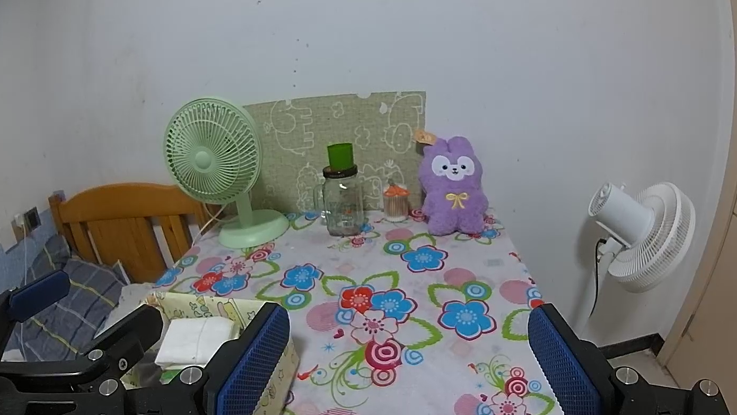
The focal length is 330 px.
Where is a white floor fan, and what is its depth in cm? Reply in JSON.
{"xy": [650, 228], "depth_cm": 60.3}
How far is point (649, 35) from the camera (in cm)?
60.6
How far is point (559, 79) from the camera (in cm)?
67.5
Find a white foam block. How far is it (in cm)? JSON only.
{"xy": [191, 341], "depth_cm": 26.0}
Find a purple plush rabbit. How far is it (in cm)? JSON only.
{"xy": [450, 169], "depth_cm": 66.9}
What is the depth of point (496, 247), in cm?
60.9
